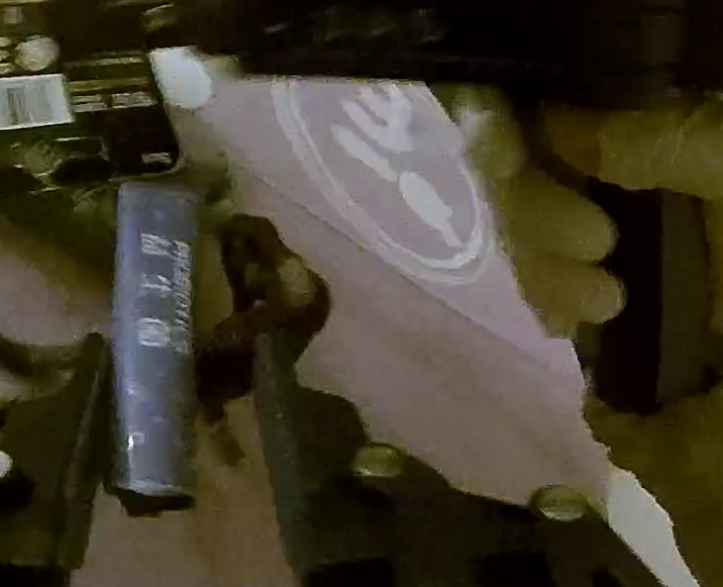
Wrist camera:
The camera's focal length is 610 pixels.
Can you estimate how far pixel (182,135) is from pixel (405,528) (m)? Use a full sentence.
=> Going straight from pixel (405,528) to pixel (182,135) covers 0.159 m.
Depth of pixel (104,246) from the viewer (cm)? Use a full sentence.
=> Measured from the camera, pixel (104,246) is 13.7 cm away.
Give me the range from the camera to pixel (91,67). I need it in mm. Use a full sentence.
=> The estimated depth of pixel (91,67) from the camera is 131 mm.
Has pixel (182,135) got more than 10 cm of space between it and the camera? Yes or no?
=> yes
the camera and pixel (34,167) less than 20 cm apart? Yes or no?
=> yes
